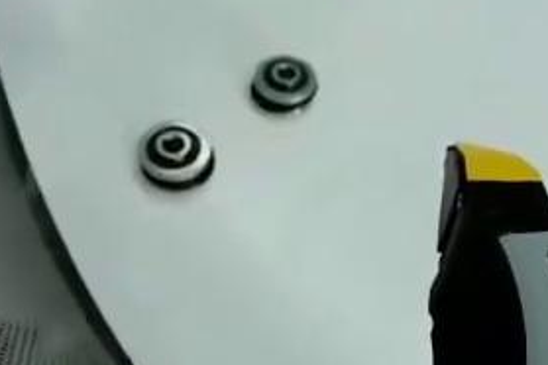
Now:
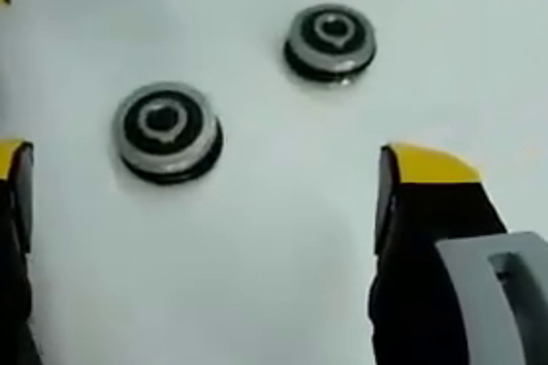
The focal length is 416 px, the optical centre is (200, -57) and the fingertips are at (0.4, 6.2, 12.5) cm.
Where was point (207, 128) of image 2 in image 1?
[204, 149]
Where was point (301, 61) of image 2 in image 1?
[264, 98]
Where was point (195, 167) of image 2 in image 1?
[199, 176]
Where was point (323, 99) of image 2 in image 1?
[284, 125]
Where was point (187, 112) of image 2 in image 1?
[190, 139]
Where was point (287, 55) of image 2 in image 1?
[253, 94]
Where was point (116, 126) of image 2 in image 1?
[139, 150]
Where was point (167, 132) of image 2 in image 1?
[178, 153]
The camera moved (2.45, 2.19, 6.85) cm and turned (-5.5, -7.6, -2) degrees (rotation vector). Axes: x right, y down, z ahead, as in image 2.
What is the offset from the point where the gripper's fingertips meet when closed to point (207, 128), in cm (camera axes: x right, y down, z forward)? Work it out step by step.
Same point in image 1: (204, 149)
Lens distortion: large, but it mostly cancels out here
Corrected for the turn = (204, 149) rotated by (5.5, 7.6, 2) degrees = (252, 104)
Shift in x = 252 − 207 = 45 px
Pixels from centre = 252 − 200 = 52 px
Depth = (focal length × move right − pixels from centre × move ahead) ÷ shift = (416 × 2.45 − 52 × 6.85) ÷ 45 = (1019.2 − 356.2) ÷ 45 = 663 ÷ 45 = 14.7 cm
Right of the camera ≈ 0.2 cm
Down from the camera ≈ 7.1 cm
Offset = (right, down, depth) − fingertips = (0.2, 7.1, 14.7) − (0.4, 6.2, 12.5) = (-0.2, 0.9, 2.2) cm
Between the fingers? no
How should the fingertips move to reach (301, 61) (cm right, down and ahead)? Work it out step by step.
Same point in image 1: (264, 98)
Lens distortion: small
Corrected for the turn = (264, 98) rotated by (5.5, 7.6, 2) degrees = (314, 61)
Shift in x = 314 − 301 = 13 px
Pixels from centre = 314 − 200 = 114 px
Depth = (focal length × move right − pixels from centre × move ahead) ÷ shift = (416 × 2.45 − 114 × 6.85) ÷ 13 = (1019.2 − 780.9) ÷ 13 = 238.3 ÷ 13 = 18.3 cm
Right of the camera ≈ 4.7 cm
Down from the camera ≈ 5.5 cm
Offset = (right, down, depth) − fingertips = (4.7, 5.5, 18.3) − (0.4, 6.2, 12.5) = (4.3, -0.7, 5.8) cm
Between the fingers? no
